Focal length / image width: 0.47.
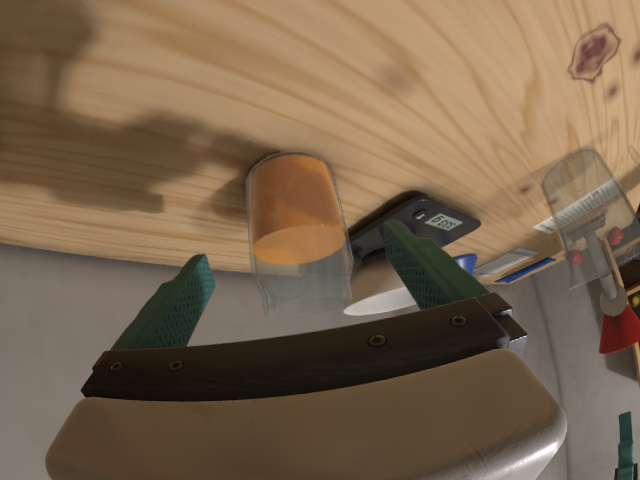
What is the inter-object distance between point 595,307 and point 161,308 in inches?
74.64

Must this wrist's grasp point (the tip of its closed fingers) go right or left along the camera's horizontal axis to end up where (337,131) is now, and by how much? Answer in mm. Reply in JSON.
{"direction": "right", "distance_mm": 28}

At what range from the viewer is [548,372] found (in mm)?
1159

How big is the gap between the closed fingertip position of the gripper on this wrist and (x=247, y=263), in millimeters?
250

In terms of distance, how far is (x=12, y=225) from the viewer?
214mm

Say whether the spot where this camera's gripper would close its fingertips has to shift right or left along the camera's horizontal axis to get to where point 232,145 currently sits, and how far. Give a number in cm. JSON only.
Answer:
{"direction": "left", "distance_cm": 4.9}

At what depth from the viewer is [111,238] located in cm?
28.8

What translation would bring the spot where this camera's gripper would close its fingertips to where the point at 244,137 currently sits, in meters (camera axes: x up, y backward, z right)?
(0.082, -0.018, -0.039)

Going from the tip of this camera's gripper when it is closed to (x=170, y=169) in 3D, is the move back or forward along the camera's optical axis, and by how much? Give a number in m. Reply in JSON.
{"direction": "forward", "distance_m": 0.030}

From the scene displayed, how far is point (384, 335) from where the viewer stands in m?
0.07

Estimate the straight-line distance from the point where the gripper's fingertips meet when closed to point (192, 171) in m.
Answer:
0.12

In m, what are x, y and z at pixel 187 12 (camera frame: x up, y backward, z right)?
(0.112, -0.110, -0.065)

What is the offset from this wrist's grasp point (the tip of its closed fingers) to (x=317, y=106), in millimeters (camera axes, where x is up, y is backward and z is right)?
(98, -3, 13)

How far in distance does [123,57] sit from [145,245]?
9.65 inches

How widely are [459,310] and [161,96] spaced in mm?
188

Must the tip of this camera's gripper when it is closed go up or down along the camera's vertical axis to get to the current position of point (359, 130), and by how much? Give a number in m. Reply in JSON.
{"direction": "up", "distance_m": 0.091}

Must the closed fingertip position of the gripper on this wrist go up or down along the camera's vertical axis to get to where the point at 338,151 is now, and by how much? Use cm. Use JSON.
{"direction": "up", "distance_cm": 8.0}

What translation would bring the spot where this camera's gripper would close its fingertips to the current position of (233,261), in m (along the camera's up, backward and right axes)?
(-0.020, -0.219, -0.104)

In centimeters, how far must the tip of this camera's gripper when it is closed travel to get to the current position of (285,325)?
30.1

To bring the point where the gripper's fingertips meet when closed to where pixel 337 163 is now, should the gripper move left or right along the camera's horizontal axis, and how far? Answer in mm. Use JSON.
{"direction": "right", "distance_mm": 29}
